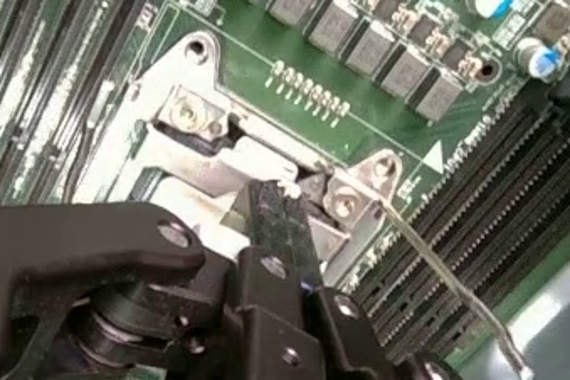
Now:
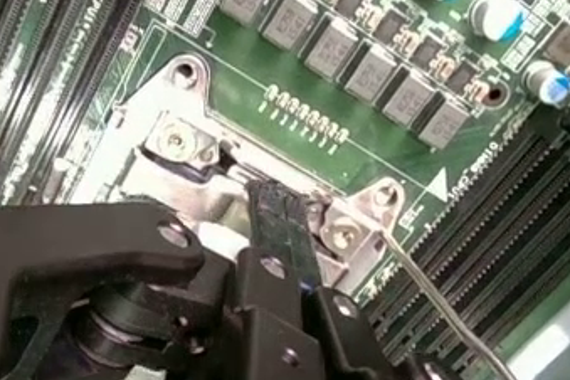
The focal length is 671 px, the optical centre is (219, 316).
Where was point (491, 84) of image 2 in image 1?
[484, 60]
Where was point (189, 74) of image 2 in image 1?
[200, 51]
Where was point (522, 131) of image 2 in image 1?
[513, 105]
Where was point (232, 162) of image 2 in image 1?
[241, 133]
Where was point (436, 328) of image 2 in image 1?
[433, 296]
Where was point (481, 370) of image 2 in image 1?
[476, 338]
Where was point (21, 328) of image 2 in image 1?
on the gripper
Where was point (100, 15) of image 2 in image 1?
out of view
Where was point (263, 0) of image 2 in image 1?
out of view
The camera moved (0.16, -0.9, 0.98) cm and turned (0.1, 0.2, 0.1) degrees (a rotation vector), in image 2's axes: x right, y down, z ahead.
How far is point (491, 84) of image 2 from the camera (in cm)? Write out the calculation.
Same point in image 1: (484, 60)
Lens distortion: small
Without the rotation = (484, 60) rotated by (-0.1, -0.2, -0.1) degrees = (481, 61)
Parallax in y = 61 - 84 = -23 px
Pixels from centre = 61 - 316 = -255 px
Depth = (focal length * move down - pixels from centre * move ahead) / parallax = (671 * (-0.9) - (-255) * 0.98) / (-23) = (-603.9 - (-249.9)) / (-23) = -354 / (-23) = 15.4 cm
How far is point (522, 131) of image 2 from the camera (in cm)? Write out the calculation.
Same point in image 1: (513, 105)
Lens distortion: small
Without the rotation = (513, 105) rotated by (-0.1, -0.2, -0.1) degrees = (510, 106)
Parallax in y = 106 - 131 = -25 px
Pixels from centre = 106 - 316 = -210 px
Depth = (focal length * move down - pixels from centre * move ahead) / parallax = (671 * (-0.9) - (-210) * 0.98) / (-25) = (-603.9 - (-205.8)) / (-25) = -398.1 / (-25) = 15.9 cm
